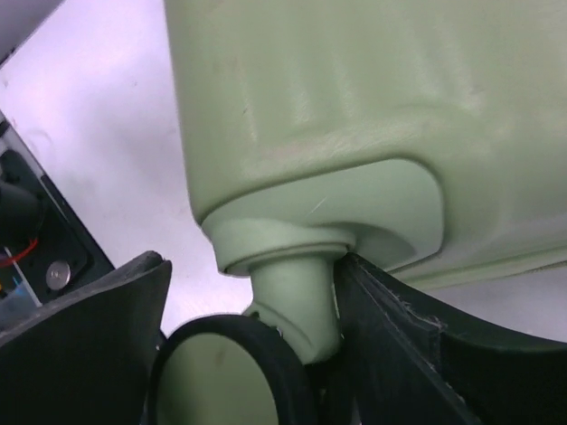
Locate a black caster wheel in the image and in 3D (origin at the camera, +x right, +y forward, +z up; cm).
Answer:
(226, 380), at (-1.5, 10.1, -4.4)

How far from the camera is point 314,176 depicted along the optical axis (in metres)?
0.115

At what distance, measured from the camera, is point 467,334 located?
74mm

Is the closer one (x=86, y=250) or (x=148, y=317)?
(x=148, y=317)

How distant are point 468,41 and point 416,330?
0.294 feet

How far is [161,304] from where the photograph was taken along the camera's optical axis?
5.45 inches

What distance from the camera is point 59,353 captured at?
2.60 inches

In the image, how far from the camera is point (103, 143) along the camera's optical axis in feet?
1.418

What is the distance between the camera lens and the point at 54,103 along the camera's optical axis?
468 millimetres

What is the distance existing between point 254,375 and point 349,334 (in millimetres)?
36

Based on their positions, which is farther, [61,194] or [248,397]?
[61,194]

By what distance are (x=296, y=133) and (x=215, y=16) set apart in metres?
0.053

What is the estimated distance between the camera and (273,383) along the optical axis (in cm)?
9.6

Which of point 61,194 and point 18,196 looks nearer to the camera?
point 18,196

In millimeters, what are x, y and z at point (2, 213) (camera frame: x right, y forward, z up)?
(-272, 359, -1)

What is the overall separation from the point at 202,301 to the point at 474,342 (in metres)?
0.314

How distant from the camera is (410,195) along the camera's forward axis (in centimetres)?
11.5

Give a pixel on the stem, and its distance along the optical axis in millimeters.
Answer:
(298, 303), 114 millimeters

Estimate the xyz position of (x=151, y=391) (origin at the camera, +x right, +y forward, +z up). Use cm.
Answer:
(-3.9, 11.2, -5.2)
